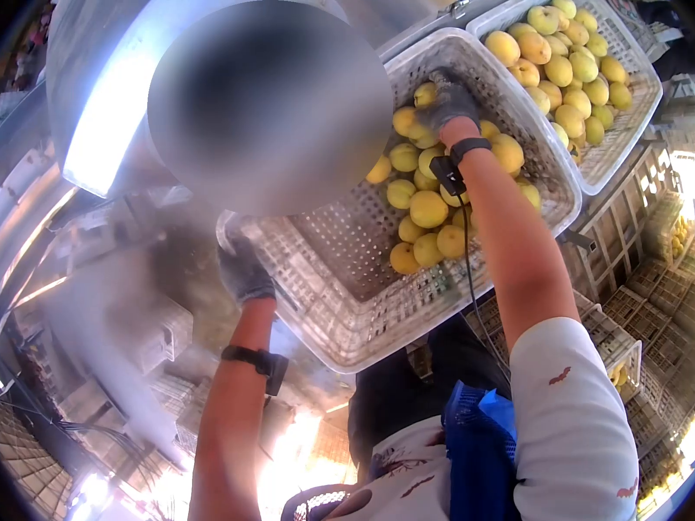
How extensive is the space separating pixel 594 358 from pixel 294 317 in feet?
1.429

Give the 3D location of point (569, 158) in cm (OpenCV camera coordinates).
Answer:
(36.2, -16.6, 29.8)

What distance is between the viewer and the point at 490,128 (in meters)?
0.387

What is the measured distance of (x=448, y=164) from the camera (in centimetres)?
37.7

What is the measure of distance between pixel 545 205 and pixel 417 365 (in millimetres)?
1097

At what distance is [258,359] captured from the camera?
0.338 m

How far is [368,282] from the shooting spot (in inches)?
27.50

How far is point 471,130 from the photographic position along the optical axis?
359 mm

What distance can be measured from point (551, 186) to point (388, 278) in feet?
1.474

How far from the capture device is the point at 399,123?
0.497m

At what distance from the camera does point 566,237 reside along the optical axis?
1.183m

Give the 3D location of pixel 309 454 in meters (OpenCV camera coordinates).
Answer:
(-0.280, 1.392, 1.527)

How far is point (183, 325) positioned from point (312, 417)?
1.223 metres

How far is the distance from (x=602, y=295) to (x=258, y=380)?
7.155 ft

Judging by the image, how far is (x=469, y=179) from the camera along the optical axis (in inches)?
13.64

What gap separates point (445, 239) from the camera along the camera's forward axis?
0.488 meters

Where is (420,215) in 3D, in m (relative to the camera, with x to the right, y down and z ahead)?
(0.156, -0.095, 0.549)

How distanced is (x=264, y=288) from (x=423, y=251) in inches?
12.90
